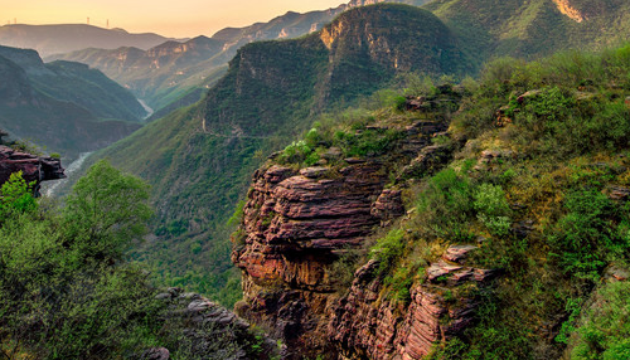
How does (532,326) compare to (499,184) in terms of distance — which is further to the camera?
(499,184)

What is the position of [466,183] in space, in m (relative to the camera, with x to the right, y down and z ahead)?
(7.23, 0.12, 16.83)

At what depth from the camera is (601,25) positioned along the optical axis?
84498mm

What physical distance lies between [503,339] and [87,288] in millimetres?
15798

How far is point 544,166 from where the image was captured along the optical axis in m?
16.1

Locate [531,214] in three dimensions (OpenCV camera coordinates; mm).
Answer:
(9023, 1436, 14999)

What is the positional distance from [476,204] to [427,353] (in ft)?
21.8

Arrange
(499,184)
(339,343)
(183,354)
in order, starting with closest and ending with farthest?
(183,354), (499,184), (339,343)

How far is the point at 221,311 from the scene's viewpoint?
1810cm

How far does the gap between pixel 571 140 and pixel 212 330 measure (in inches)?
770

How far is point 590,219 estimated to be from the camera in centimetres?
1351

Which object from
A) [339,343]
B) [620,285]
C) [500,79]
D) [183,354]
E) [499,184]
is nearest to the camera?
[620,285]

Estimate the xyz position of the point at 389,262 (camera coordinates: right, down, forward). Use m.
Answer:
(3.79, 4.28, 17.91)

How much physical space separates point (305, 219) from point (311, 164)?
484 centimetres

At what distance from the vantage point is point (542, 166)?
16.1 m

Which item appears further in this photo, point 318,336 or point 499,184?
point 318,336

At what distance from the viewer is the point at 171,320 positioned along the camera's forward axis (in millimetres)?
15817

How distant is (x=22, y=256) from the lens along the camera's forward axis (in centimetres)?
1067

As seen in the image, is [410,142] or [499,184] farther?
[410,142]

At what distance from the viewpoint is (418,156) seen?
2256 centimetres

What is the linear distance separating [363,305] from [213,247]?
185ft

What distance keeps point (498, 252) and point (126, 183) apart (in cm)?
2194

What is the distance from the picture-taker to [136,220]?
71.7 ft
